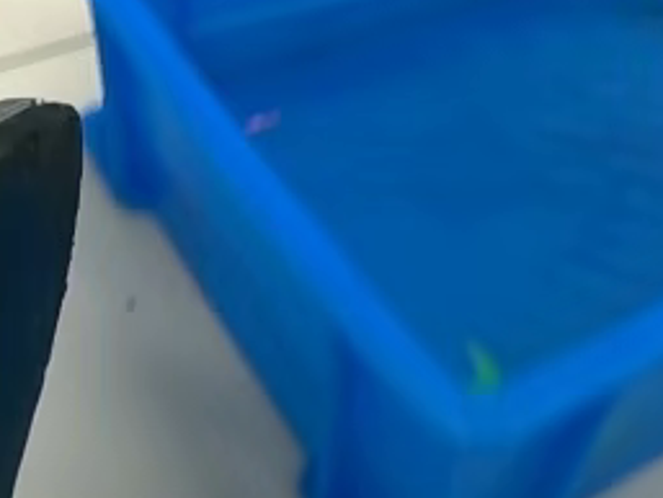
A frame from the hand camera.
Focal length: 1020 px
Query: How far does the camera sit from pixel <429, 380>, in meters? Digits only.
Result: 0.165
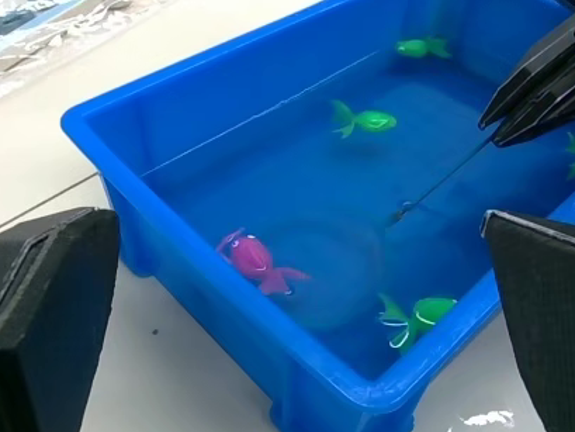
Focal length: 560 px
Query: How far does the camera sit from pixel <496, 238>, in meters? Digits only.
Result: 0.097
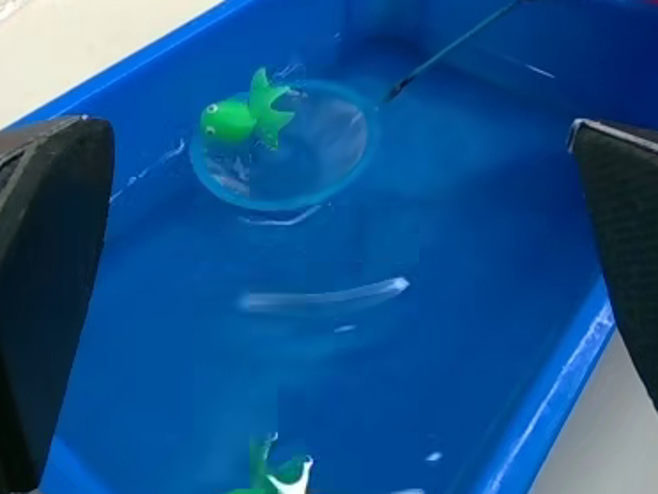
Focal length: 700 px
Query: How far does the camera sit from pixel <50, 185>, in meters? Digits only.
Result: 0.070
